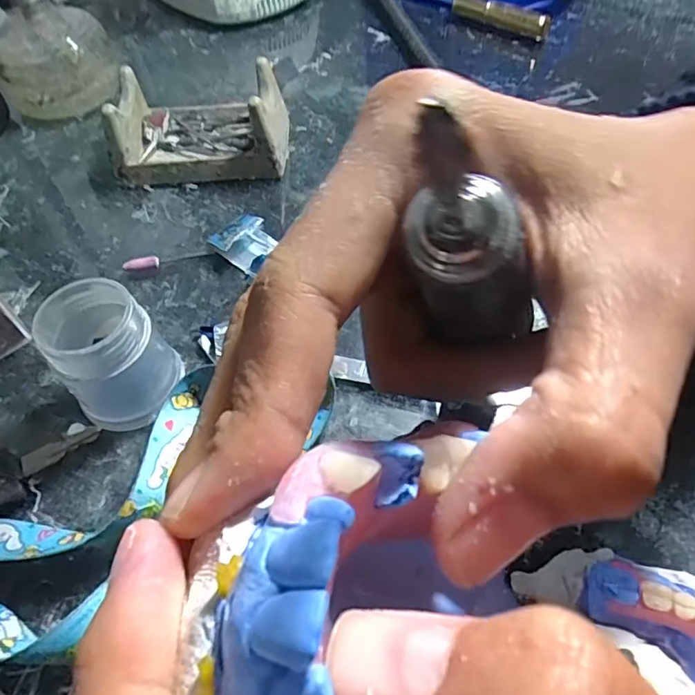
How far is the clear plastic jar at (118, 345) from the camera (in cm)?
21.9
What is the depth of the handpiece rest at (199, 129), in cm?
32.0
